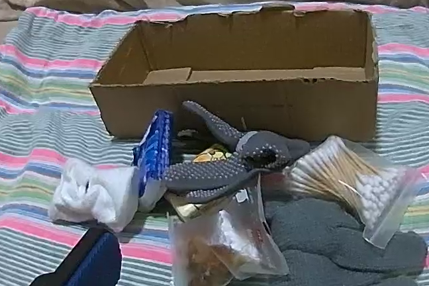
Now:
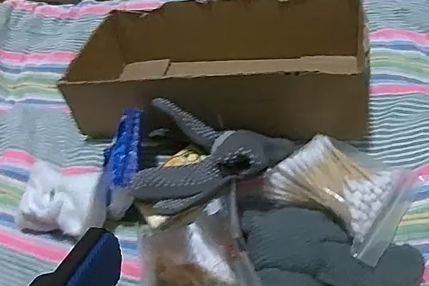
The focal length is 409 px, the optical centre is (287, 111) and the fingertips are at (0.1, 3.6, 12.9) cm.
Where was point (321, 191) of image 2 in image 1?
[335, 184]
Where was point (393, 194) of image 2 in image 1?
[399, 188]
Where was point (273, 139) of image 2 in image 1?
[291, 140]
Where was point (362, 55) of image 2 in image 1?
[371, 66]
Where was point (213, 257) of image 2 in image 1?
[241, 240]
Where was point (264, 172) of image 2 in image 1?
[284, 168]
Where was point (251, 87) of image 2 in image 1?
[272, 93]
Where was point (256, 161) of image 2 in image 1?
[281, 155]
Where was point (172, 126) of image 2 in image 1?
[200, 126]
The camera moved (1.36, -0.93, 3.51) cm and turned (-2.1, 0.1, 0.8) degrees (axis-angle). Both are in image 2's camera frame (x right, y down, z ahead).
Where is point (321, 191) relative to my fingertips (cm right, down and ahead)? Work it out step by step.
In image 1: (335, 184)
Lens distortion: small
With the camera's turn undone = (335, 184) rotated by (2.1, -0.1, -0.8) degrees = (335, 168)
Parallax in y = 168 - 191 = -23 px
Pixels from centre = 168 - 111 = 57 px
Depth = (focal length * move down - pixels from centre * move ahead) / parallax = (409 * (-0.93) - 57 * 3.51) / (-23) = (-380.37 - 200.07) / (-23) = -580.44 / (-23) = 25.2 cm
Right of the camera = (x - centre x) * depth / focal length = (321 - 287) * 25.2 / 409 = 2.1 cm
Down from the camera = (y - centre y) * depth / focal length = (191 - 111) * 25.2 / 409 = 4.9 cm
Offset = (right, down, depth) - fingertips = (2.1, 4.9, 25.2) - (0.1, 3.6, 12.9) = (2.0, 1.3, 12.3) cm
Would the fingertips close on that exact spot? no
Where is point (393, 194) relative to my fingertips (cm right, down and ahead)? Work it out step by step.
In image 1: (399, 188)
Lens distortion: small
With the camera's turn undone = (399, 188) rotated by (2.1, -0.1, -0.8) degrees = (399, 171)
Parallax in y = 171 - 194 = -23 px
Pixels from centre = 171 - 111 = 60 px
Depth = (focal length * move down - pixels from centre * move ahead) / parallax = (409 * (-0.93) - 60 * 3.51) / (-23) = (-380.37 - 210.6) / (-23) = -590.97 / (-23) = 25.7 cm
Right of the camera ≈ 6.9 cm
Down from the camera ≈ 5.4 cm
Offset = (right, down, depth) - fingertips = (6.9, 5.4, 25.7) - (0.1, 3.6, 12.9) = (6.8, 1.8, 12.8) cm
Would the fingertips close on that exact spot? no
